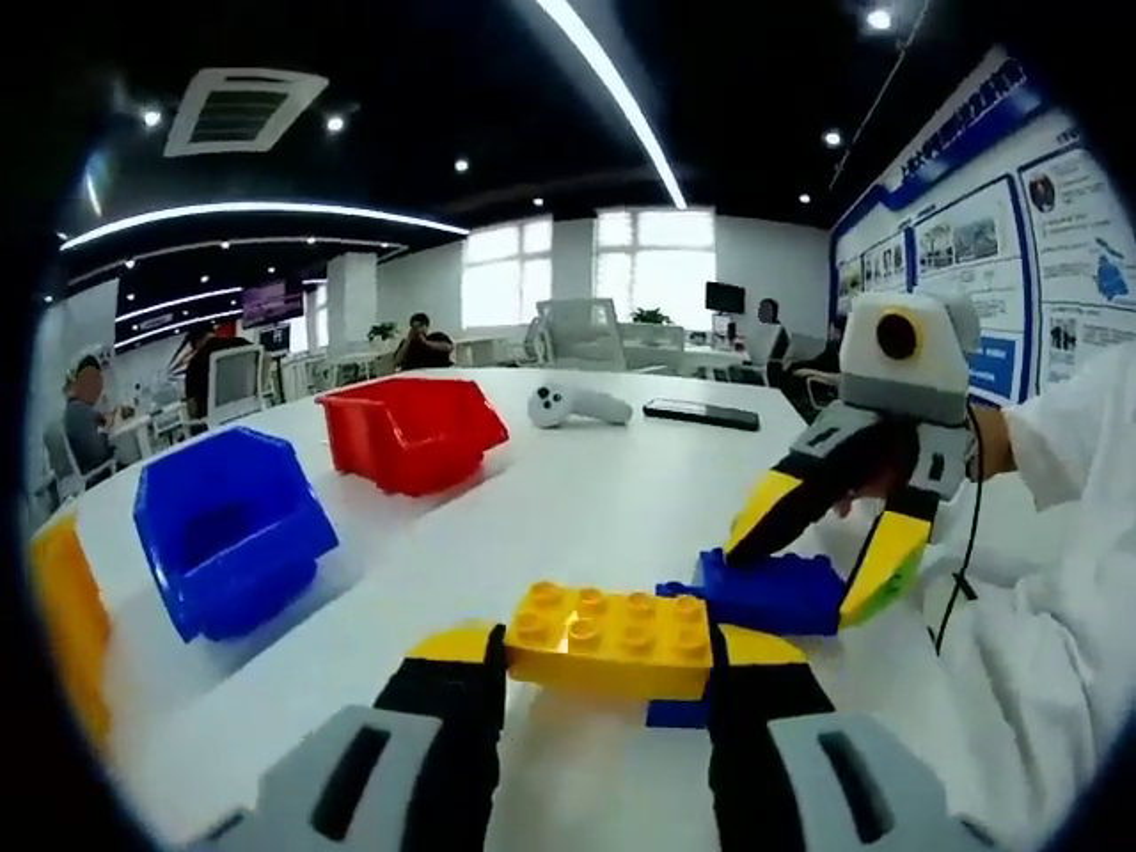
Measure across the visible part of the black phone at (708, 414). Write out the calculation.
Real span ≈ 16.1 cm
Endpoints: (645, 405), (758, 422)
Apparent span = √((758 - 645)² + (422 - 405)²) = 114 px
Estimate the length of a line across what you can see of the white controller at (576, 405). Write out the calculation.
Real span ≈ 12.7 cm
Endpoints: (528, 405), (629, 405)
Apparent span = 629 - 528 = 101 px
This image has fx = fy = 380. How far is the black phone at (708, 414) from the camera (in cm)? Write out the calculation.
Distance from the camera = focal length · real span / apparent span = 380 · 16.1 / 114 = 53.7 cm
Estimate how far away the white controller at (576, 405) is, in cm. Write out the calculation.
Distance from the camera = focal length · real span / apparent span = 380 · 12.7 / 101 = 47.8 cm
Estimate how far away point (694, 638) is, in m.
0.101
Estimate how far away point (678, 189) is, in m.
3.164
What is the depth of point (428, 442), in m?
0.266
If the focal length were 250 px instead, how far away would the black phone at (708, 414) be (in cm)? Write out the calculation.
Distance from the camera = focal length · real span / apparent span = 250 · 16.1 / 114 = 35.3 cm
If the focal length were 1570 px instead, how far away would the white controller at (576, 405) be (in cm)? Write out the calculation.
Distance from the camera = focal length · real span / apparent span = 1570 · 12.7 / 101 = 197.4 cm
